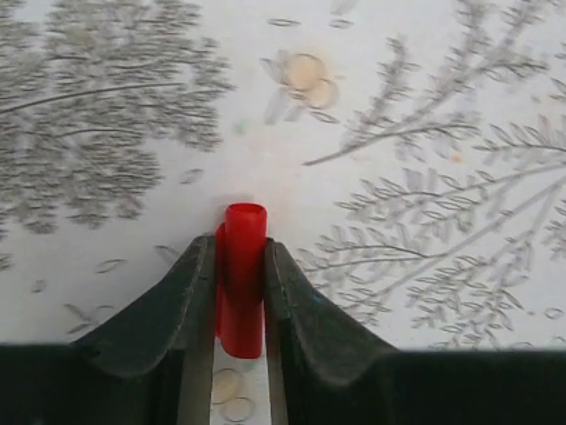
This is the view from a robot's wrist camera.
The spot at (283, 312) is at a depth of 9.6 centimetres.
From the viewpoint of this photo, the spot at (153, 313) is 9.3 centimetres away.
In this photo, of the spot at (76, 283) and the spot at (485, 174), the more distant one is the spot at (485, 174).
